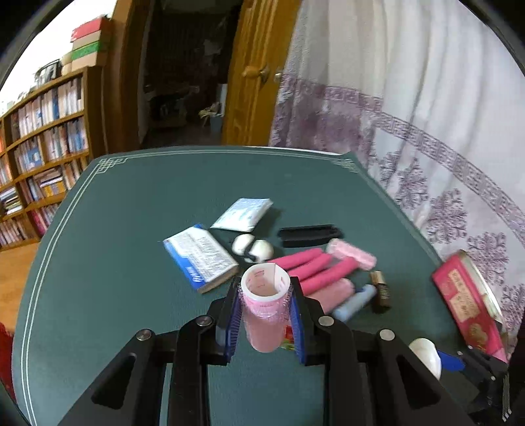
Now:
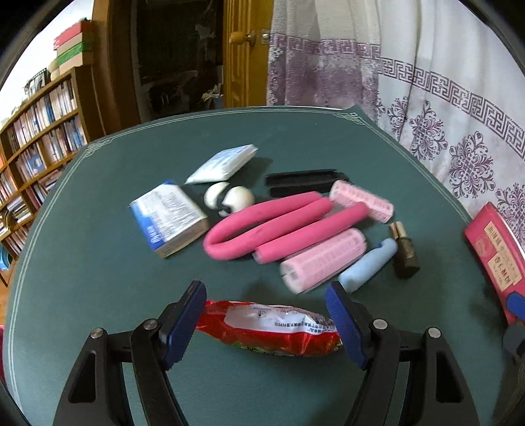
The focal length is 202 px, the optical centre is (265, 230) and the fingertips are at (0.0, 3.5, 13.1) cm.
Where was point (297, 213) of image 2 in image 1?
[306, 266]
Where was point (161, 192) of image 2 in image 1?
[194, 235]
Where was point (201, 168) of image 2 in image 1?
[226, 216]
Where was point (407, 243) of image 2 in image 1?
[383, 288]
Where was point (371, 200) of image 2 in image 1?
[359, 254]
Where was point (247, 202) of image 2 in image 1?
[269, 254]
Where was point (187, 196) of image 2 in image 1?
[218, 242]
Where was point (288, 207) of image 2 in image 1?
[299, 261]
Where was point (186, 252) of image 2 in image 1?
[219, 290]
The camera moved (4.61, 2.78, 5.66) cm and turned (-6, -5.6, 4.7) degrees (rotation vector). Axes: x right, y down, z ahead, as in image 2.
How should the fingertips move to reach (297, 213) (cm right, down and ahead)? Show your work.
Match in image 1: (306, 266)
Lens distortion: too large to triangulate
Depth by eye ≈ 16.4 cm
Right of the camera = (x − centre x) × depth / focal length = (297 − 265) × 16.4 / 202 = 2.6 cm
Down from the camera = (y − centre y) × depth / focal length = (213 − 230) × 16.4 / 202 = -1.4 cm
Offset = (right, down, depth) − fingertips = (2.6, -1.4, 16.4) − (0.0, 3.5, 13.1) = (2.6, -4.9, 3.3) cm
Between the fingers? no
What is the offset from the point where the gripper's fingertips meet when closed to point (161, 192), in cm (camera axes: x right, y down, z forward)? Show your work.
Match in image 1: (194, 235)
Lens distortion: too large to triangulate
Depth by eye ≈ 19.5 cm
Right of the camera ≈ -11.2 cm
Down from the camera ≈ -4.0 cm
Offset = (right, down, depth) − fingertips = (-11.2, -4.0, 19.5) − (0.0, 3.5, 13.1) = (-11.2, -7.5, 6.4) cm
Between the fingers? no
